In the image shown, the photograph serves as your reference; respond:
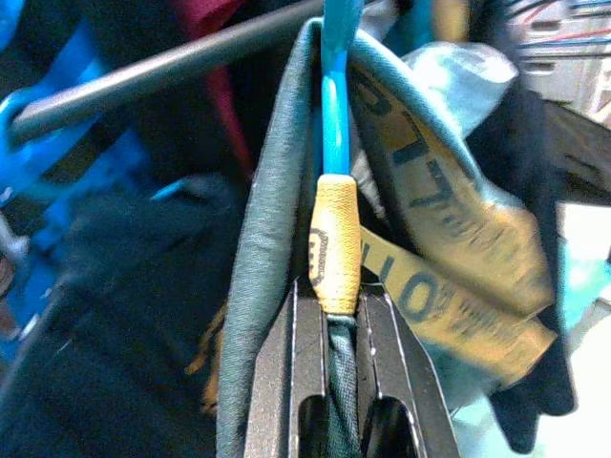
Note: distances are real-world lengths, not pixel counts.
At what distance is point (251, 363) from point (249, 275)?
0.020 metres

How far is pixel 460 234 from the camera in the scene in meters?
0.153

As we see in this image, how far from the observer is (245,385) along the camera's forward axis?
0.286ft

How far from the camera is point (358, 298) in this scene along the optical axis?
3.44 inches

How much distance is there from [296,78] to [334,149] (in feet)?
0.073

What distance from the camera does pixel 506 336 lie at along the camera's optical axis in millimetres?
186

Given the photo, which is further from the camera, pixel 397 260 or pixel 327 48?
pixel 397 260

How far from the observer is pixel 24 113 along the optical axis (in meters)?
0.206

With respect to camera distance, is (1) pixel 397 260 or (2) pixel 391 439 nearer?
(2) pixel 391 439

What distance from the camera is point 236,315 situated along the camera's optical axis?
91 millimetres

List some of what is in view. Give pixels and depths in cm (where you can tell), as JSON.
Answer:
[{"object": "blue hanger", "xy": [335, 143]}, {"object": "rail", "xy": [173, 68], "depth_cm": 23.2}]

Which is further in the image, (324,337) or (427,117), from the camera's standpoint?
(427,117)

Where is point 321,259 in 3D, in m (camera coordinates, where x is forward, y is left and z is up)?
(0.090, -0.003, -0.007)

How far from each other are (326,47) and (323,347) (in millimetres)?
78

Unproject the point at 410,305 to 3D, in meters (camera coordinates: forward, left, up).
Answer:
(0.148, -0.039, -0.030)

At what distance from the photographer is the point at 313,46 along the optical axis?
107 millimetres

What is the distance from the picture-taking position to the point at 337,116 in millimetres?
103

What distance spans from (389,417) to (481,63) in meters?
0.349
